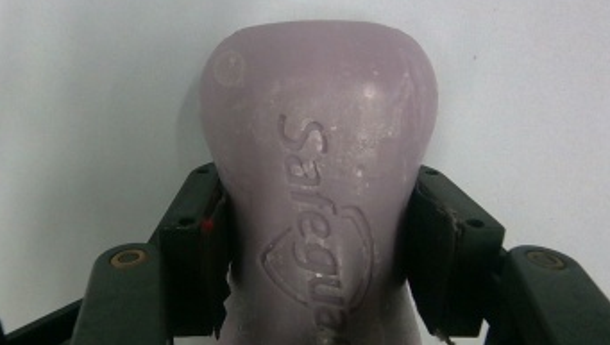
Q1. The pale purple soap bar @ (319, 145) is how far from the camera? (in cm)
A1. about 6.7 cm

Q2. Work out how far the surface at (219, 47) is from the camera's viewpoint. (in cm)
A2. about 7.7 cm

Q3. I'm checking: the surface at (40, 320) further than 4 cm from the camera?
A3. yes

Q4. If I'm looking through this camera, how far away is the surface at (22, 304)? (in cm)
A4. about 11.1 cm

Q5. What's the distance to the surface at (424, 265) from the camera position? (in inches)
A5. about 3.1 in

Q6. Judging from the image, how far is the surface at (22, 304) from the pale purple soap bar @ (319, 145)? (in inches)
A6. about 4.3 in

